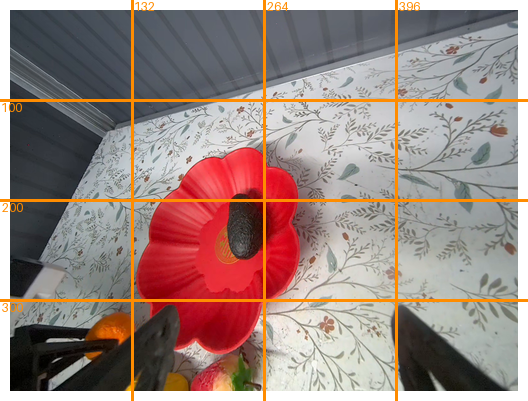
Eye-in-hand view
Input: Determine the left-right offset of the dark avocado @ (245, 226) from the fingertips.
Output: About 1.9 in left.
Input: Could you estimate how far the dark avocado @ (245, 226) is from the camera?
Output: It's 10.7 in away.
